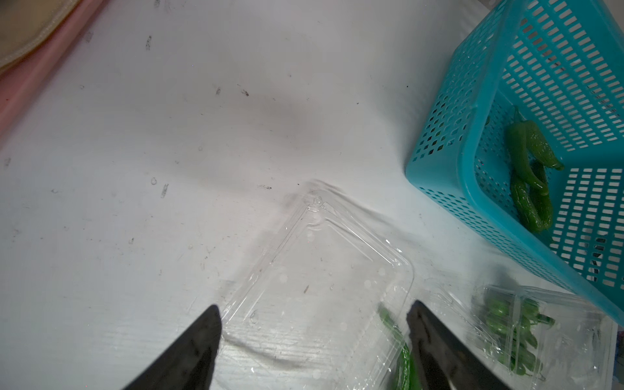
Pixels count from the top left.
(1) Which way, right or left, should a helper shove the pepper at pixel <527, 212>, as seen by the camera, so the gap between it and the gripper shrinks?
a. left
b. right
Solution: a
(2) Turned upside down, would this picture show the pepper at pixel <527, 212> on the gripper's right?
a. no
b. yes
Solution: a
